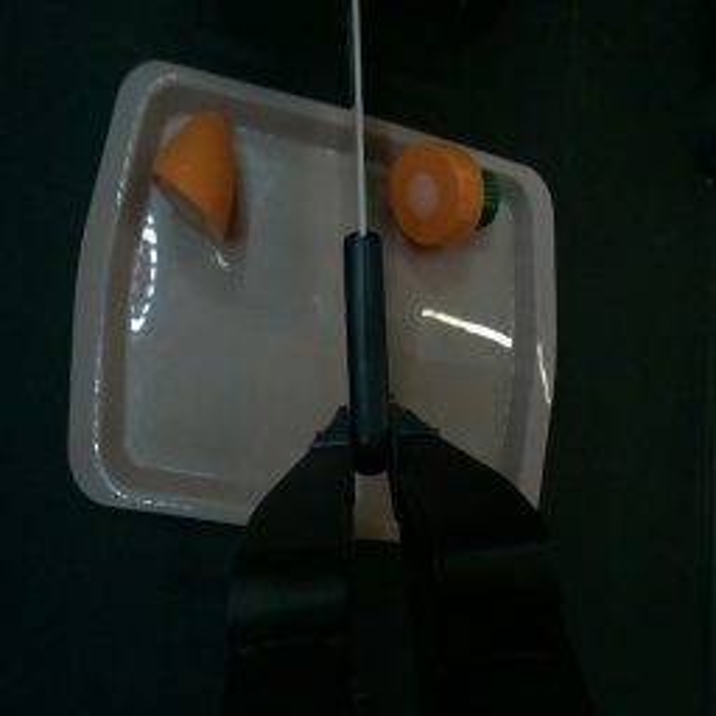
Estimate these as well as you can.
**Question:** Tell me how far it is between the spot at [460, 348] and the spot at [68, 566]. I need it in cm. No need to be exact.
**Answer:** 19 centimeters

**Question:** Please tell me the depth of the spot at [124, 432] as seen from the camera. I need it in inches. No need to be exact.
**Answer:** 7 inches

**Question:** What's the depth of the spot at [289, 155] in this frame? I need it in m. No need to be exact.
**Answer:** 0.21 meters

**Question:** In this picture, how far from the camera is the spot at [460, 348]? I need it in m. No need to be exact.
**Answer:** 0.22 meters

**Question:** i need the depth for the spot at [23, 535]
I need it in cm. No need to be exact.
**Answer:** 18 centimeters

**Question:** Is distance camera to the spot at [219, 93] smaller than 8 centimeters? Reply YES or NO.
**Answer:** NO

